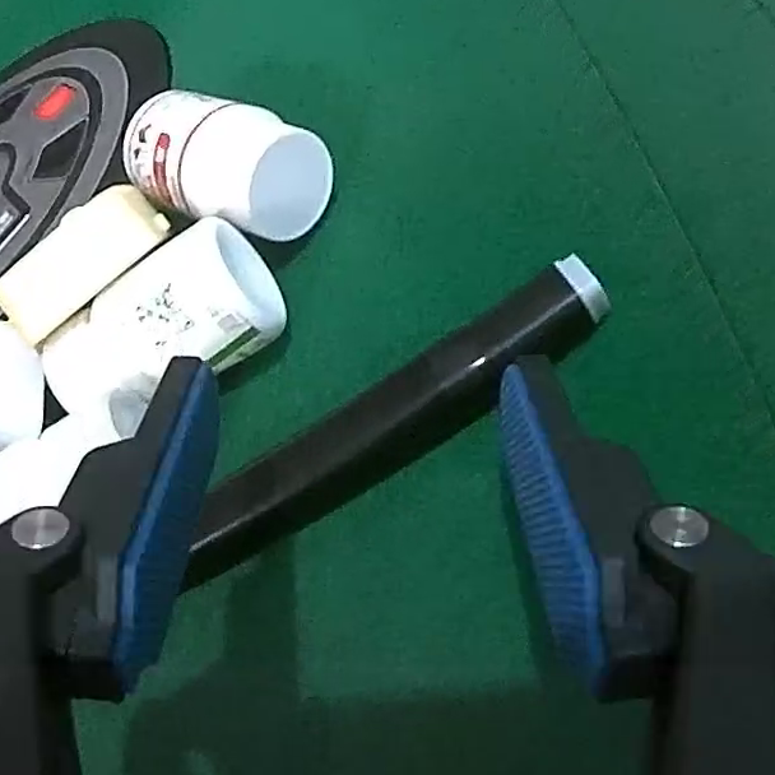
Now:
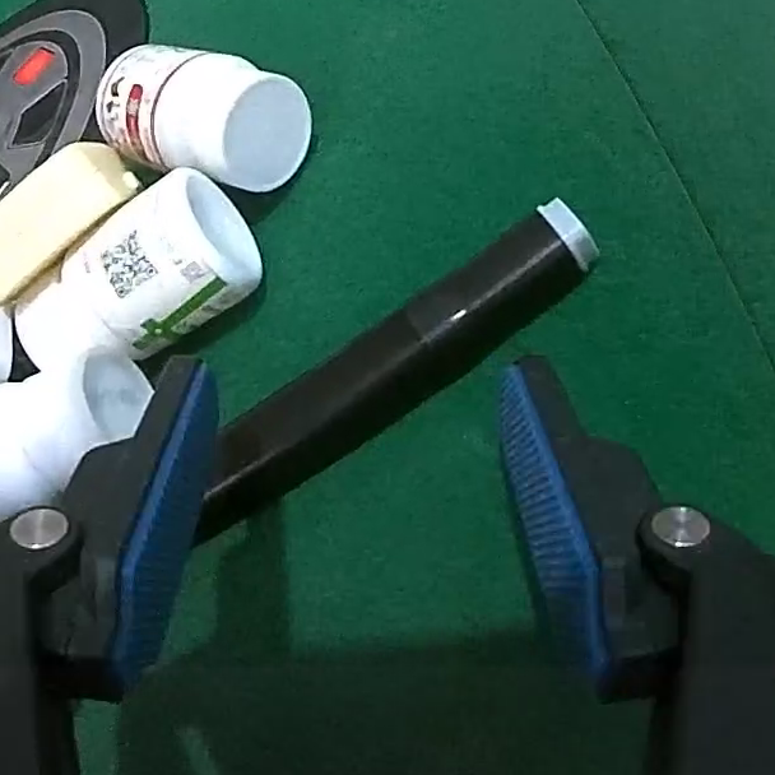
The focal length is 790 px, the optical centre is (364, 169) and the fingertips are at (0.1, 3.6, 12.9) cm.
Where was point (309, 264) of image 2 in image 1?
[332, 312]
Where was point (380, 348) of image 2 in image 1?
[400, 392]
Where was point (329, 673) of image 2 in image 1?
[335, 698]
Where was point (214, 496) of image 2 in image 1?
[230, 532]
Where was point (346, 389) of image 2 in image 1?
[364, 431]
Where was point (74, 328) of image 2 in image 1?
[102, 369]
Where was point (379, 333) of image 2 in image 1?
[399, 377]
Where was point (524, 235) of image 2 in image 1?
[541, 288]
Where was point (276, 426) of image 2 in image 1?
[294, 464]
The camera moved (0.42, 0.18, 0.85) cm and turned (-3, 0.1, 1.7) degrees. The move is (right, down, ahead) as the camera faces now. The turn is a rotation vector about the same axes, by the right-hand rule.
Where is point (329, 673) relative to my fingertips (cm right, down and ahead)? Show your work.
In image 1: (335, 698)
Lens distortion: too large to triangulate
Depth by eye ≈ 12.3 cm
Right of the camera ≈ -0.6 cm
Down from the camera ≈ 9.2 cm
From the fingertips = (right, down, depth) − fingertips = (-0.6, 9.2, 12.3) − (0.1, 3.6, 12.9) = (-0.7, 5.6, -0.6) cm
If I closed now, would that point be between the fingertips? no
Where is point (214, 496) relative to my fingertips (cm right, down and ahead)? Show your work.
In image 1: (230, 532)
Lens distortion: noticeable, but triangulation still works here
With the camera's turn undone = (230, 532) rotated by (3, -0.1, -1.7) degrees = (242, 487)
Parallax in x = 242 − 214 = 28 px
Pixels from centre = 242 − 364 = -122 px
Depth = (focal length × move right − pixels from centre × move ahead) / parallax = (790 × 0.42 − (-122) × 0.85) / 28 = (331.8 − (-103.7)) / 28 = 435.5 / 28 = 15.6 cm
Right of the camera ≈ -3.2 cm
Down from the camera ≈ 7.0 cm
From the fingertips = (right, down, depth) − fingertips = (-3.2, 7.0, 15.6) − (0.1, 3.6, 12.9) = (-3.3, 3.4, 2.7) cm
If I closed now, would that point be between the fingertips? no
